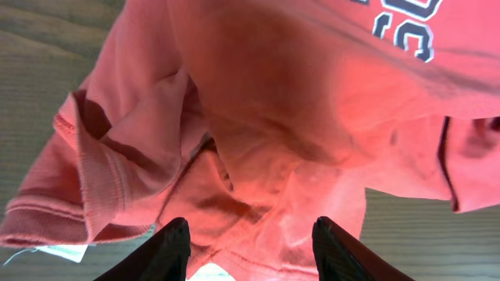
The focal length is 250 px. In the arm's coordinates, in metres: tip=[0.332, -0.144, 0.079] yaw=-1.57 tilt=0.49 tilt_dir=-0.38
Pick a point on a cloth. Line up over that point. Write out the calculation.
Cloth: at (255, 106)
Going straight down, the gripper lands at: (228, 192)
Offset right in the image ≈ 0.016 m
Offset up in the image ≈ 0.056 m
Image right, in the arm's axes = (cos(yaw), sin(yaw)) = (cos(-1.57), sin(-1.57)) = (0.001, -1.000)
Image up, in the arm's axes = (-sin(yaw), cos(yaw)) = (1.000, 0.001)
Move = offset right × image right + offset up × image up = 0.016 × (0.001, -1.000) + 0.056 × (1.000, 0.001) = (0.056, -0.016) m
Target = tip + move = (0.332, -0.144) + (0.056, -0.016) = (0.388, -0.160) m
Distance to move = √(0.056² + (-0.016)²) = 0.058 m
Lined up before moving (within 0.02 m)? 0.058 ≥ 0.02, so no
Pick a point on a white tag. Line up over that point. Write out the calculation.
White tag: at (72, 252)
Going straight down, the gripper lands at: (228, 192)
Offset right in the image ≈ -0.101 m
Offset up in the image ≈ -0.041 m
Image right, in the arm's axes = (cos(yaw), sin(yaw)) = (cos(-1.57), sin(-1.57)) = (0.001, -1.000)
Image up, in the arm's axes = (-sin(yaw), cos(yaw)) = (1.000, 0.001)
Move = offset right × image right + offset up × image up = -0.101 × (0.001, -1.000) + (-0.041) × (1.000, 0.001) = (-0.041, 0.101) m
Target = tip + move = (0.332, -0.144) + (-0.041, 0.101) = (0.291, -0.043) m
Distance to move = √((-0.041)² + 0.101²) = 0.109 m
Lined up before moving (within 0.02 m)? 0.109 ≥ 0.02, so no
